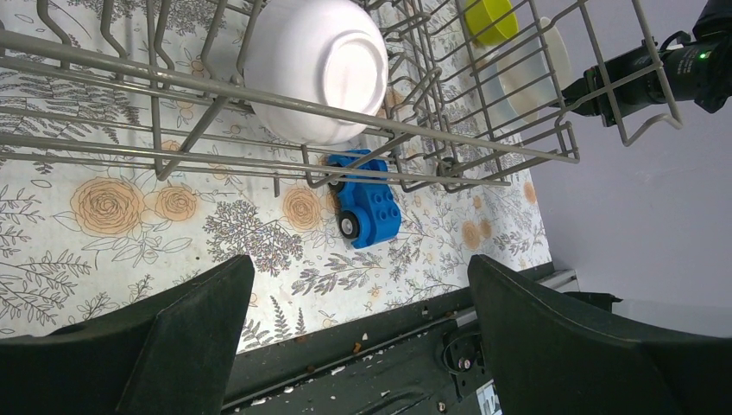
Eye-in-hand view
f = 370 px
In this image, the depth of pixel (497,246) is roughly 54cm.
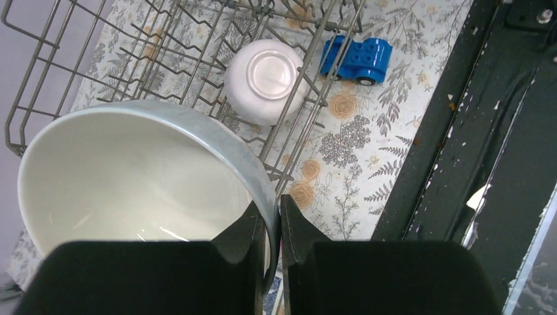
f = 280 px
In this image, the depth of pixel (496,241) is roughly 33cm.
